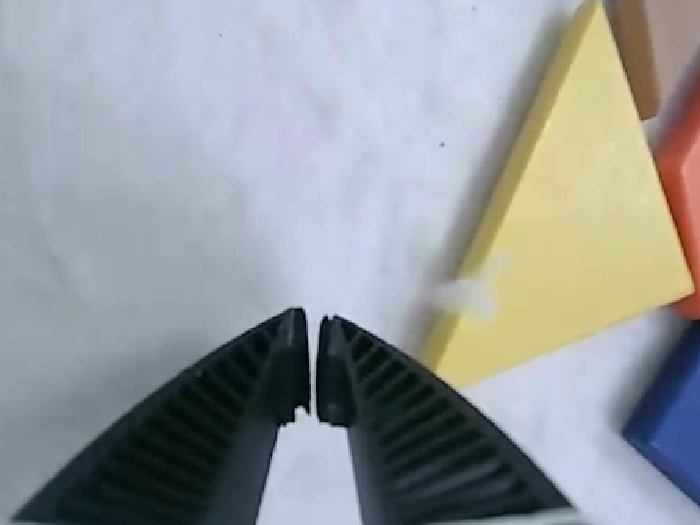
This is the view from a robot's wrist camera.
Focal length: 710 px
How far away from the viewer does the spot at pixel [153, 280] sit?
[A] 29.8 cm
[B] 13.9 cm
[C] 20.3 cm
B

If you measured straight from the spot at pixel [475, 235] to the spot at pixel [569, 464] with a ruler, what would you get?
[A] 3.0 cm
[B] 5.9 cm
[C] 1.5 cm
B

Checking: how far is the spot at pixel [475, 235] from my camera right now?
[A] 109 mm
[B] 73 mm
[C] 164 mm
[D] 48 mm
C

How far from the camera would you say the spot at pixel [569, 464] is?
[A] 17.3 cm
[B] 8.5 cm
A

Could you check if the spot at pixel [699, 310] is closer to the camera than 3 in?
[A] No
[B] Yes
A

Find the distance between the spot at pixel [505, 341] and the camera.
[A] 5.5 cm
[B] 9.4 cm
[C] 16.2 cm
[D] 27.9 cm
C

